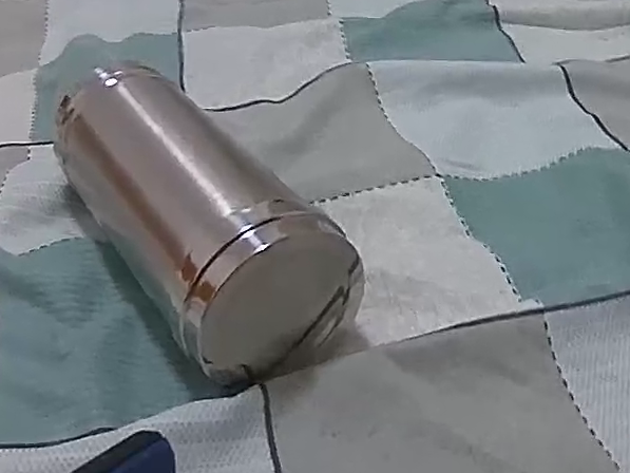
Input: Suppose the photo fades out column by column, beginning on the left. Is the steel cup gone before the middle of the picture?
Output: Yes.
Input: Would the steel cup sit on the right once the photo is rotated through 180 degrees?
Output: Yes.
